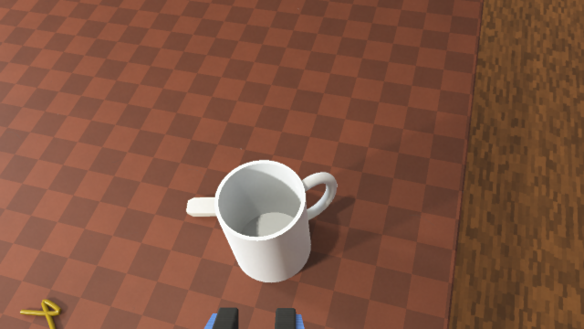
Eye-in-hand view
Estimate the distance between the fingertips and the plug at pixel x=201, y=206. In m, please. 0.358
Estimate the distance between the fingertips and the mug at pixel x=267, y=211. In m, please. 0.341
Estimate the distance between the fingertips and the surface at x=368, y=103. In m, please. 0.445
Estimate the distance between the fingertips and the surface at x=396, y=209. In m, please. 0.357
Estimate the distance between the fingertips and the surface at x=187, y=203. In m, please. 0.376
